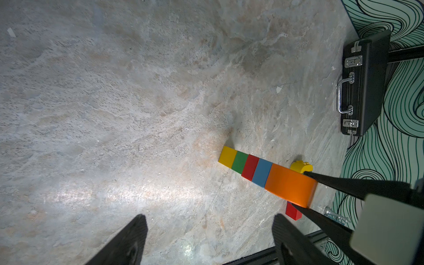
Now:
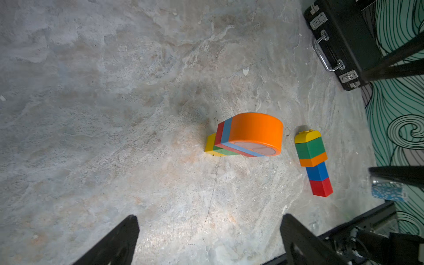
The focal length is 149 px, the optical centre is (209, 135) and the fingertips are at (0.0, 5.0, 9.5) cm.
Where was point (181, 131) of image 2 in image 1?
[205, 134]
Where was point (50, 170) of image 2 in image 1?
[62, 143]
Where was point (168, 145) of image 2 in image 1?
[189, 145]
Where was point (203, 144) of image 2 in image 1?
[220, 152]
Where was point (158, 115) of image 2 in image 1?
[189, 111]
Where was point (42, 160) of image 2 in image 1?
[54, 130]
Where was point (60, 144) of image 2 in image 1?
[78, 115]
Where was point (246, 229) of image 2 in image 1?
[228, 233]
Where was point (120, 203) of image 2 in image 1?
[129, 193]
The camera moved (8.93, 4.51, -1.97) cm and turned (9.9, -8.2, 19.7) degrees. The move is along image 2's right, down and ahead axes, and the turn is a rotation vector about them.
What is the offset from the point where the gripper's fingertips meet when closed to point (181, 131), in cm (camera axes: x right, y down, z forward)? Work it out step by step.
In image 1: (205, 134)
Lens distortion: small
With the camera's turn undone = (205, 134) rotated by (-9.9, 8.2, -19.7) degrees = (230, 157)
Parallax in x = 230 - 181 = 49 px
Pixels from centre = 230 - 209 = 21 px
Depth = (focal length * move right - pixels from centre * move ahead) / parallax = (149 * 8.93 - 21 * (-1.97)) / 49 = (1330.57 - (-41.37)) / 49 = 1371.94 / 49 = 28.0 cm
Right of the camera ~ -5.2 cm
Down from the camera ~ -0.6 cm
From the fingertips = (right, down, depth) - fingertips = (-5.2, -0.6, 28.0) - (0.0, 5.0, 9.5) = (-5.2, -5.6, 18.5) cm
Is that point where the fingertips would close? no
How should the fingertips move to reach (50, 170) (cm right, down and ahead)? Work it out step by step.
In image 1: (62, 143)
Lens distortion: small
With the camera's turn undone = (62, 143) rotated by (-9.9, 8.2, -19.7) degrees = (107, 209)
Parallax in x = 107 - 50 = 57 px
Pixels from centre = 107 - 209 = -102 px
Depth = (focal length * move right - pixels from centre * move ahead) / parallax = (149 * 8.93 - (-102) * (-1.97)) / 57 = (1330.57 - 200.94) / 57 = 1129.63 / 57 = 19.8 cm
Right of the camera ~ -21.2 cm
Down from the camera ~ 4.4 cm
From the fingertips = (right, down, depth) - fingertips = (-21.2, 4.4, 19.8) - (0.0, 5.0, 9.5) = (-21.2, -0.6, 10.3) cm
Is that point where the fingertips would close? no
